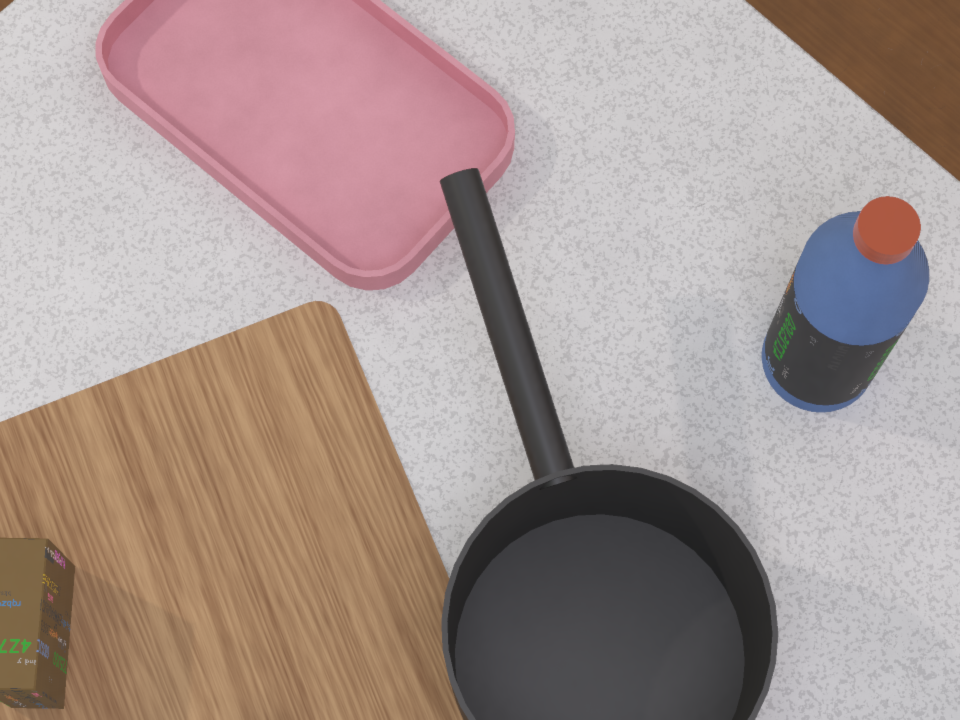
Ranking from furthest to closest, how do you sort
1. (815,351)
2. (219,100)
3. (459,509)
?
(219,100), (459,509), (815,351)

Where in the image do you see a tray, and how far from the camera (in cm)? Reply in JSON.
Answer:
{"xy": [314, 119], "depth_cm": 117.7}

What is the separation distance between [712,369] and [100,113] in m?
0.40

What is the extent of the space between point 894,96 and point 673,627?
101.1 cm

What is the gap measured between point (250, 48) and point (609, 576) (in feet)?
1.27

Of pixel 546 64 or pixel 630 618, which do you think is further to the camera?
pixel 546 64

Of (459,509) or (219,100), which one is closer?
(459,509)

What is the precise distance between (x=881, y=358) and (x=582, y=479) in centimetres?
17.3

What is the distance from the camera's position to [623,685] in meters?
1.07

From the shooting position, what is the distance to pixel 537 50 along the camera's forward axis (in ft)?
3.92

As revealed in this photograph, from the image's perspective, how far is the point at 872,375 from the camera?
1.08m

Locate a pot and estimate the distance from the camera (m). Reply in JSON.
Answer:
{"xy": [593, 562], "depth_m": 1.093}

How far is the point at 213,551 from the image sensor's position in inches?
43.28

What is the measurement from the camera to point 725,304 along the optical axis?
1144 millimetres

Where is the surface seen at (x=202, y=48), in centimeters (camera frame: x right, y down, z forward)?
(-16.8, -18.9, 119.1)

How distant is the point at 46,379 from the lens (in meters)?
1.13

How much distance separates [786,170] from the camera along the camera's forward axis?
116.9cm

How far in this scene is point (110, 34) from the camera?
1.18 m

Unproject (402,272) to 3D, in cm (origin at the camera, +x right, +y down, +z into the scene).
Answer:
(-4.5, -5.1, 113.6)
